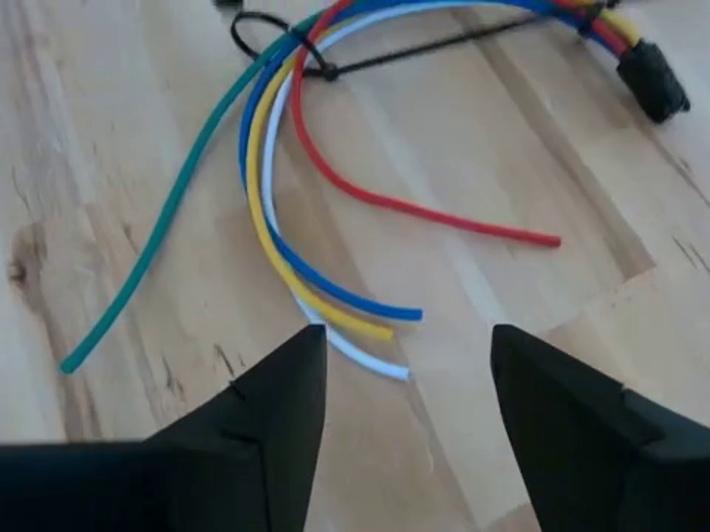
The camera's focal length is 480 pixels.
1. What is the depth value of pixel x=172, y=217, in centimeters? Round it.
22 cm
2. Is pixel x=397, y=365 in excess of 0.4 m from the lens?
no
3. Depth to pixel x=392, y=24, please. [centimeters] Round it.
26 cm
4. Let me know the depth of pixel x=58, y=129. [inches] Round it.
9 in
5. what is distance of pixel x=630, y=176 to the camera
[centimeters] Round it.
23 cm
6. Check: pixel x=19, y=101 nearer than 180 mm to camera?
no
